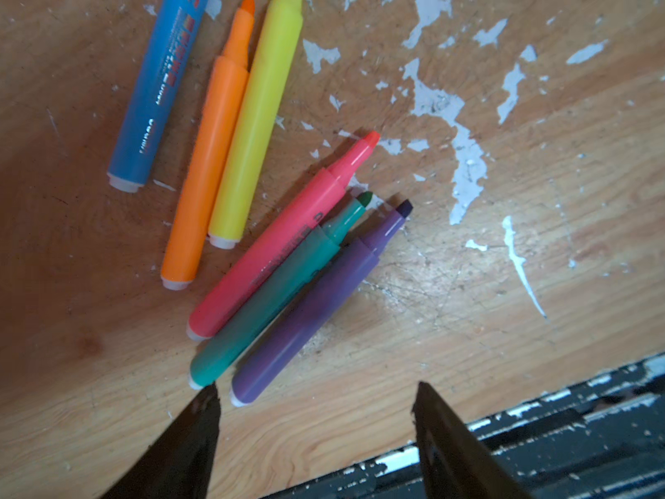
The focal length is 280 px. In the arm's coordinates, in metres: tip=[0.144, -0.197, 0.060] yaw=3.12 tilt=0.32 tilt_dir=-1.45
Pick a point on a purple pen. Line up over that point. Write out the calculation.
Purple pen: pixel (292, 333)
Going straight down, the gripper lands at: (312, 339)
Gap right in the image ≈ -0.009 m
Gap up in the image ≈ 0.004 m
Image right, in the arm's axes = (cos(yaw), sin(yaw)) = (cos(3.12), sin(3.12)) = (-1.000, 0.022)
Image up, in the arm's axes = (-sin(yaw), cos(yaw)) = (-0.022, -1.000)
Move = gap right × image right + gap up × image up = -0.009 × (-1.000, 0.022) + 0.004 × (-0.022, -1.000) = (0.009, -0.004) m
Goal = tip + move = (0.144, -0.197) + (0.009, -0.004) = (0.153, -0.201) m
Distance to move = √(0.009² + (-0.004)²) = 0.010 m
Lined up before the move (within 0.02 m)? 0.010 < 0.02, so yes
